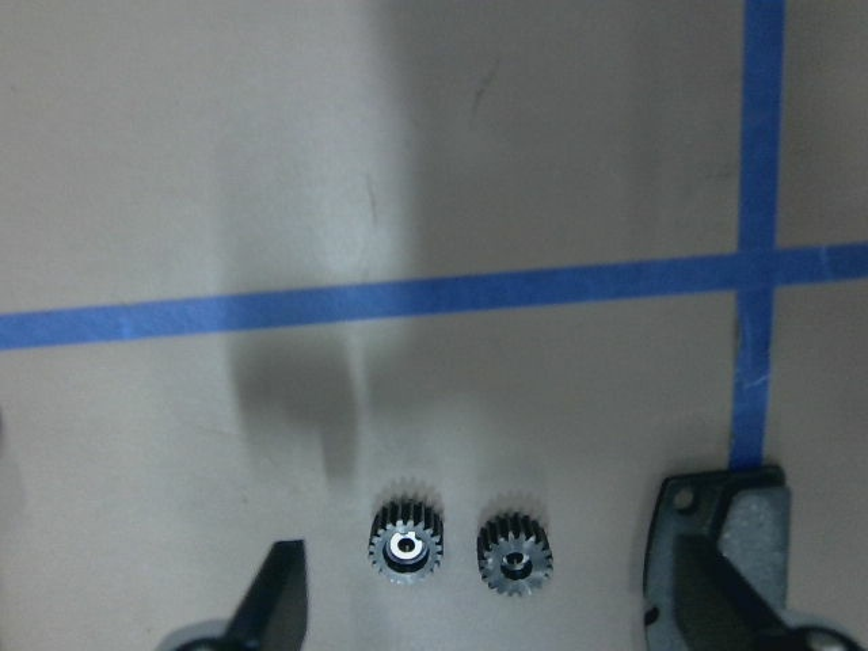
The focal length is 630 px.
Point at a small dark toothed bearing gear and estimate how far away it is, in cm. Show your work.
Pixel: (404, 548)
Edge pixels: (406, 498), (406, 583)
Size in pixels = 583 - 498 = 85 px
Physical size ~ 2.4 cm
Depth = focal length * physical size / size in pixels = 630 * 2.4 / 85 = 17.8 cm
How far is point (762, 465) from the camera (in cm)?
18.5
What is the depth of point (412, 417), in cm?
18.0
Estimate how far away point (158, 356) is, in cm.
17.3
